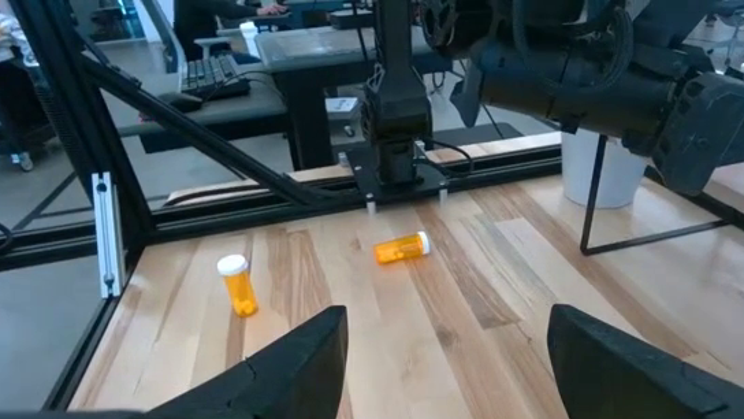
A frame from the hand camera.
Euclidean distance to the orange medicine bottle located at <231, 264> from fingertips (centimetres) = 36
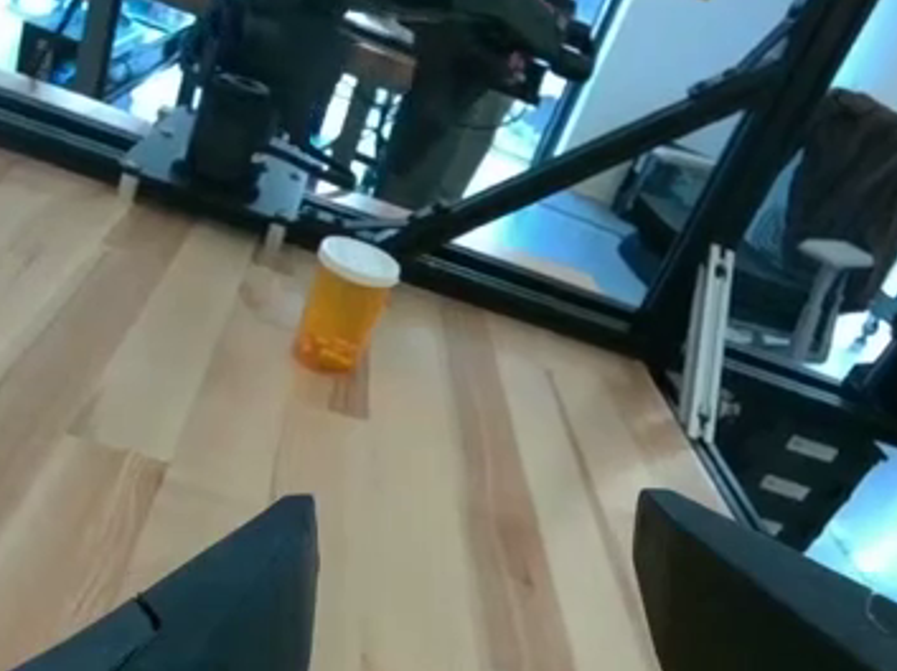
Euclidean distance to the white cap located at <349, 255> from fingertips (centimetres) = 35
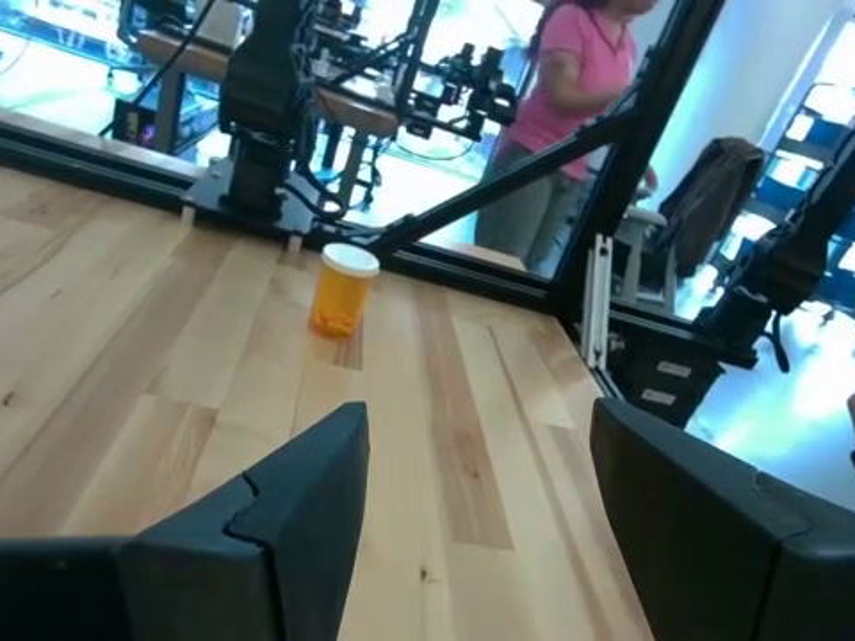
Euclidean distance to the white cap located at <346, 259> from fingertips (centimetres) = 35
